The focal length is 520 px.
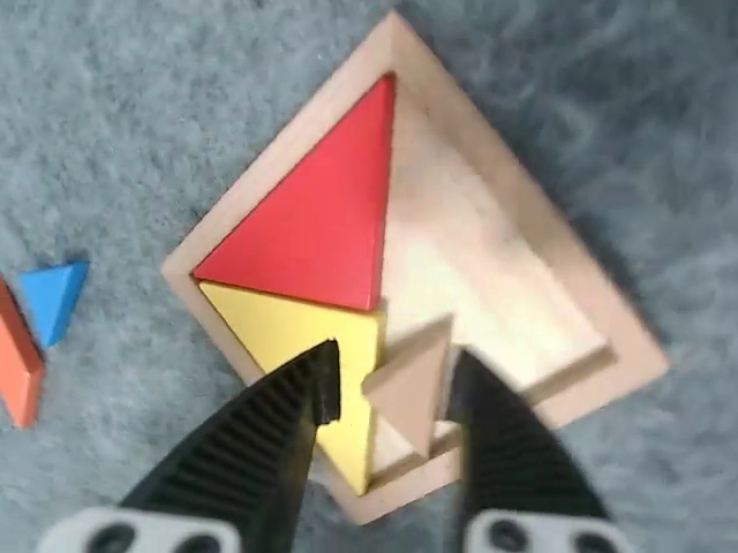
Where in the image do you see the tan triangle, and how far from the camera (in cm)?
[408, 392], 17.4 cm

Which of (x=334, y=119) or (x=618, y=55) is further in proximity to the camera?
(x=334, y=119)

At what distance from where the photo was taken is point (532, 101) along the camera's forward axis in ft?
0.471

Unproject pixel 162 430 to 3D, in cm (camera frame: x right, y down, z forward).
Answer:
(-9.6, 7.7, 25.2)

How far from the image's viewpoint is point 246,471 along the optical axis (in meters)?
0.087

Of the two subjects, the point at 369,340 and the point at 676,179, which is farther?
the point at 369,340

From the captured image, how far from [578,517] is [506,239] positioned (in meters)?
0.088

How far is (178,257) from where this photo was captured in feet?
0.651

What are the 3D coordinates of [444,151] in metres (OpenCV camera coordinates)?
(0.024, -0.035, 0.153)

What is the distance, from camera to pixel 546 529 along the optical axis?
0.073m

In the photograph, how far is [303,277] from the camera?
7.00 inches

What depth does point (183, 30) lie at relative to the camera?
18.3cm

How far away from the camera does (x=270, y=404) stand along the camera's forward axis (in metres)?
0.103

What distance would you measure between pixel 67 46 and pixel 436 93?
157 millimetres

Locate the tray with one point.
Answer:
(519,195)

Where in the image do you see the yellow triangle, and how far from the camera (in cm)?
(293, 333), 18.7 cm

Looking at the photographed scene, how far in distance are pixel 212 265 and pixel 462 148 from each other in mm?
101

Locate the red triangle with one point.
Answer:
[324, 219]

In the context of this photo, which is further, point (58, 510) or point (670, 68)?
point (58, 510)

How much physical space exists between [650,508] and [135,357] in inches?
8.43

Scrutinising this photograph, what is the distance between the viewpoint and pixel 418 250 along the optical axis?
0.165m
